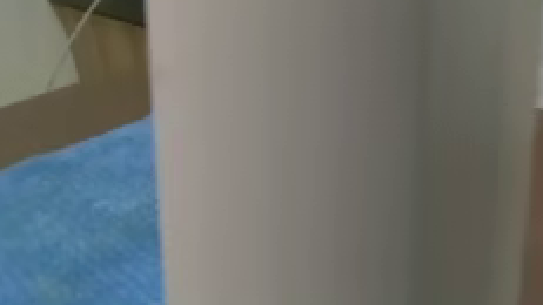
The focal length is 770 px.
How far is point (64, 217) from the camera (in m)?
0.559
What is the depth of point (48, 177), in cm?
63.6
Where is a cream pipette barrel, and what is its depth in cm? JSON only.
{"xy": [351, 95], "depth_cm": 4.7}
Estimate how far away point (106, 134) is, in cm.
70.4
